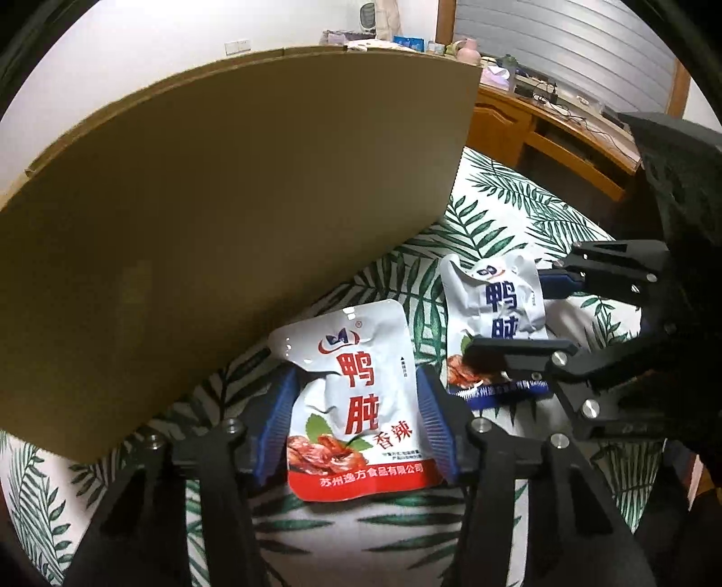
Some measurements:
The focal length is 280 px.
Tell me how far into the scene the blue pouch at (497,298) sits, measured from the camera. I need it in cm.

I'd estimate 13.6cm.

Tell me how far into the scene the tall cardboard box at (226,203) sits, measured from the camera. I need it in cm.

I'd estimate 7.4cm.

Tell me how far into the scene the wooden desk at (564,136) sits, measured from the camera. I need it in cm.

I'd estimate 80.2cm.

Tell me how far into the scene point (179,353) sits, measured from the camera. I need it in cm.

I'd estimate 9.8cm.

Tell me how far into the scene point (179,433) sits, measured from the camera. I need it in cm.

I'd estimate 11.0cm.

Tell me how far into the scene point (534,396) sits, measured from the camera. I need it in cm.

I'd estimate 12.7cm.

